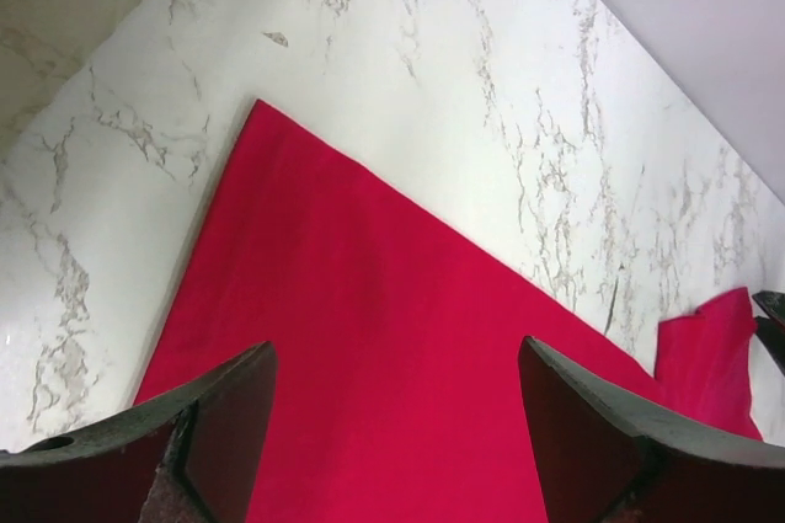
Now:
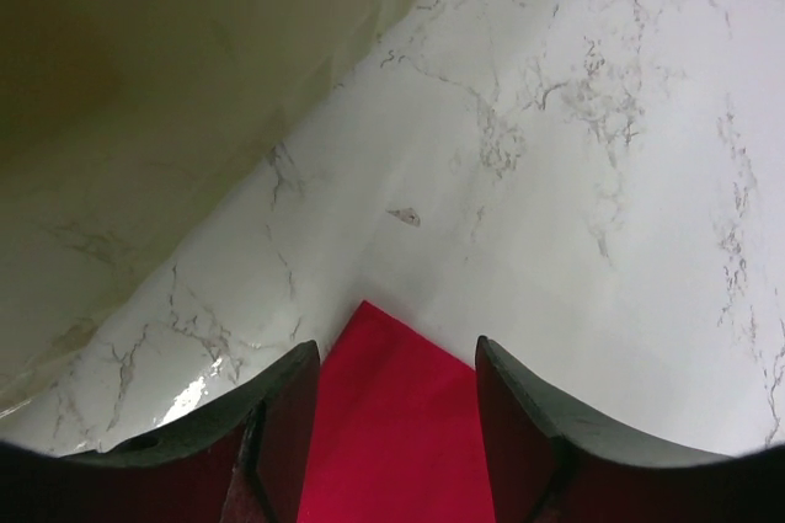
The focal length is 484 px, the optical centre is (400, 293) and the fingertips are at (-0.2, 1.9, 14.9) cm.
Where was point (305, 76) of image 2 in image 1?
out of view
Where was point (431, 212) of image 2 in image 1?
[295, 36]
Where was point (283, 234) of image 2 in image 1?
[183, 45]
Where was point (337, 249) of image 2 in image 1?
[230, 60]
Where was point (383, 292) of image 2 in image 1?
[270, 94]
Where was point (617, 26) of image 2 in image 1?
out of view
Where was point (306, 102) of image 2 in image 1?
out of view
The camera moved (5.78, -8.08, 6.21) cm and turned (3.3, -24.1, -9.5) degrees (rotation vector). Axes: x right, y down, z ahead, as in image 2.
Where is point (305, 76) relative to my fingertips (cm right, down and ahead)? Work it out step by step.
In image 1: out of view, so can't triangulate
Depth ≈ 16.6 cm
Right of the camera = (x - centre x) × depth / focal length = (305 - 400) × 16.6 / 484 = -3.3 cm
Down from the camera = (y - centre y) × depth / focal length = (76 - 293) × 16.6 / 484 = -7.4 cm
From the fingertips = (right, down, depth) - fingertips = (-3.3, -7.4, 16.6) - (-0.2, 1.9, 14.9) = (-3.1, -9.3, 1.7) cm
Between the fingers? no
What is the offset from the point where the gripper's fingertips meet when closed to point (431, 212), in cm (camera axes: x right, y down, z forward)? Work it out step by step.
In image 1: (295, 36)
Lens distortion: small
Without the rotation = (295, 36) rotated by (-3.3, 24.1, 9.5) degrees = (542, 70)
Parallax in y = 70 - 212 = -142 px
Pixels from centre = 70 - 293 = -223 px
Depth = (focal length × move down - pixels from centre × move ahead) / parallax = (484 × (-8.08) - (-223) × 6.21) / (-142) = (-3910.72 - (-1384.83)) / (-142) = -2525.89 / (-142) = 17.8 cm
Right of the camera = (x - centre x) × depth / focal length = (431 - 400) × 17.8 / 484 = 1.1 cm
Down from the camera = (y - centre y) × depth / focal length = (212 - 293) × 17.8 / 484 = -3.0 cm
From the fingertips = (right, down, depth) - fingertips = (1.1, -3.0, 17.8) - (-0.2, 1.9, 14.9) = (1.3, -4.9, 2.9) cm
Between the fingers? no
